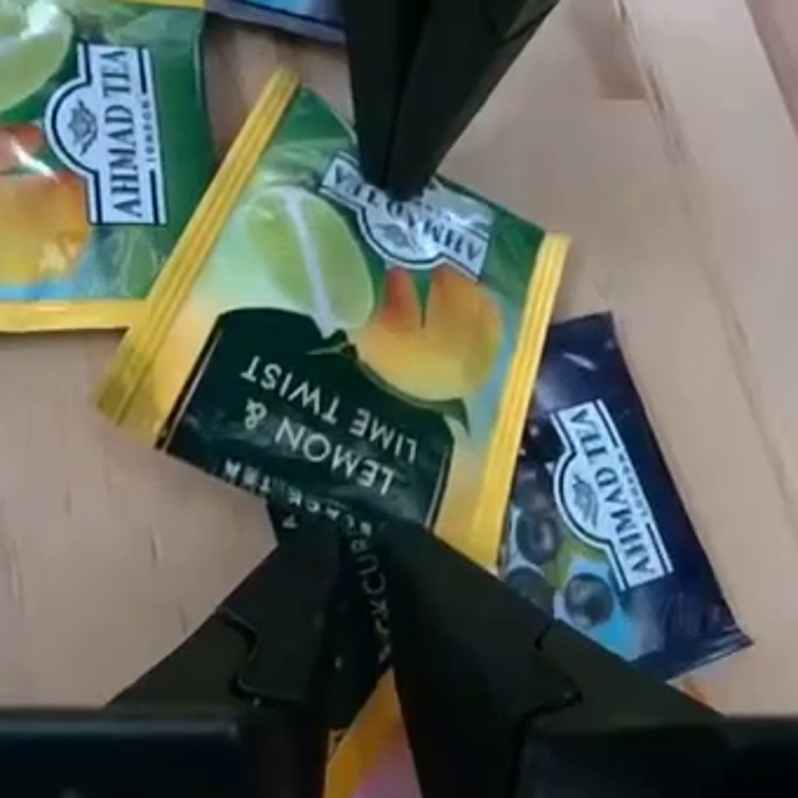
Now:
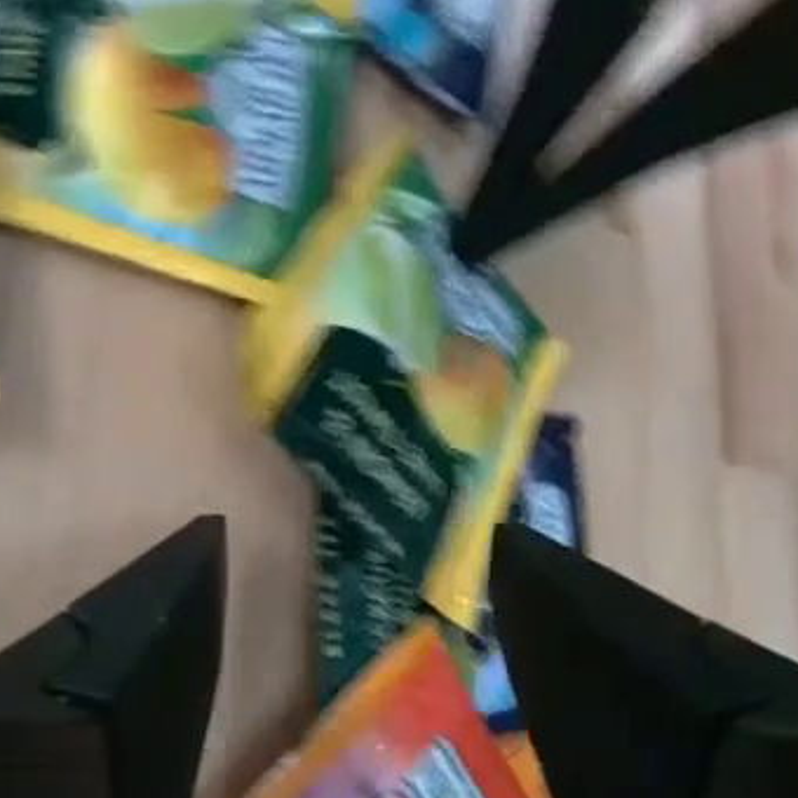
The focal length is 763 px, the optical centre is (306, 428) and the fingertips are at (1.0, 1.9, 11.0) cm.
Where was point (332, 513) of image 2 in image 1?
[284, 511]
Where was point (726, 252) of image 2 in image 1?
out of view
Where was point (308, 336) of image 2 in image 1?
[191, 335]
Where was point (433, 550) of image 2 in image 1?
[432, 516]
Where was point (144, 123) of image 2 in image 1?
out of view
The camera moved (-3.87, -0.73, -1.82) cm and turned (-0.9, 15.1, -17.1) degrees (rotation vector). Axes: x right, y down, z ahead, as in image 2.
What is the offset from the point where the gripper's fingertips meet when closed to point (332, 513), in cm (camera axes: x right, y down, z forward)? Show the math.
Same point in image 1: (284, 511)
Lens distortion: small
Corrected for the turn = (284, 511) rotated by (0.9, -15.1, 17.1) degrees = (56, 461)
Disparity in x = 56 - 332 = -276 px
Pixels from centre = 56 - 306 = -250 px
Depth = (focal length × move right - pixels from centre × move ahead) / disparity = (763 × (-3.87) - (-250) × (-1.82)) / (-276) = (-2952.81 - 455) / (-276) = -3407.81 / (-276) = 12.3 cm
Right of the camera = (x - centre x) × depth / focal length = (332 - 306) × 12.3 / 763 = 0.4 cm
Down from the camera = (y - centre y) × depth / focal length = (513 - 428) × 12.3 / 763 = 1.4 cm
From the fingertips = (right, down, depth) - fingertips = (0.4, 1.4, 12.3) - (1.0, 1.9, 11.0) = (-0.6, -0.5, 1.3) cm
If I closed now, would that point be between the fingertips? maybe
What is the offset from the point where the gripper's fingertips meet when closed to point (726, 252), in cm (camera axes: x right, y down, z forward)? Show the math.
Same point in image 1: out of view, so can't triangulate
Depth ≈ 24.2 cm
Right of the camera ≈ 13.5 cm
Down from the camera ≈ -5.6 cm
From the fingertips = (right, down, depth) - fingertips = (13.5, -5.6, 24.2) - (1.0, 1.9, 11.0) = (12.5, -7.5, 13.2) cm
If I closed now, would that point be between the fingertips? no
